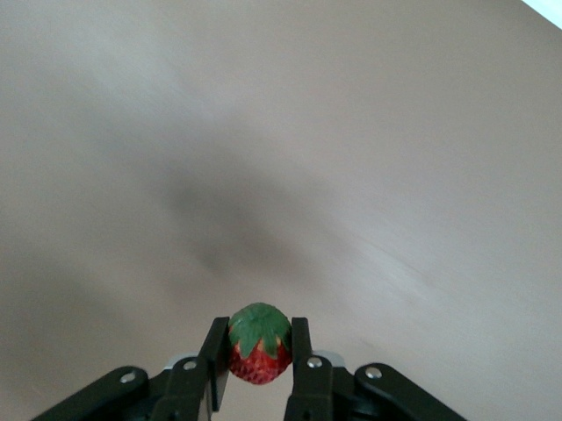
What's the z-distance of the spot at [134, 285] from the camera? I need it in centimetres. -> About 27.6 cm.
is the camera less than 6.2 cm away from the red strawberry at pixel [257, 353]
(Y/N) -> N
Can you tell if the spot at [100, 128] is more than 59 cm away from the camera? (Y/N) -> N
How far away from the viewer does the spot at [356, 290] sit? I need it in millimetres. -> Around 261 mm.
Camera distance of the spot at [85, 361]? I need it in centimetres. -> Maybe 27.8 cm.
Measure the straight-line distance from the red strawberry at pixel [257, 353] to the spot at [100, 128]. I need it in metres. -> The distance is about 0.238 m.
